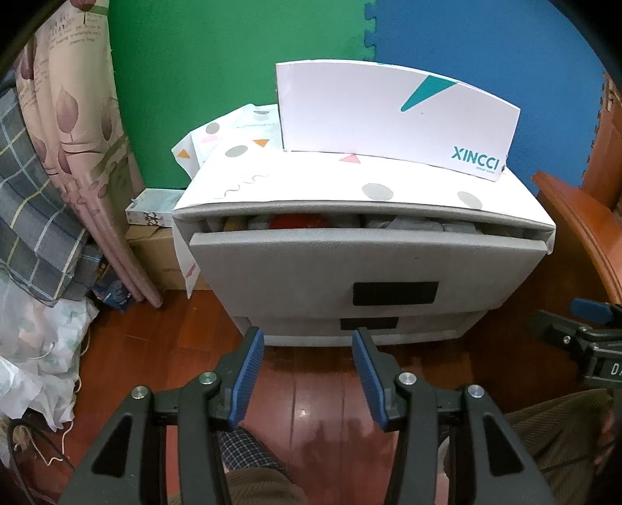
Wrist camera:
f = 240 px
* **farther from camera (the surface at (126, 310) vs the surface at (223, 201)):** the surface at (126, 310)
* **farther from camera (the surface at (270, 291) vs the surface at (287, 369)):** the surface at (287, 369)
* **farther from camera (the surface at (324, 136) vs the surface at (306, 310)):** the surface at (306, 310)
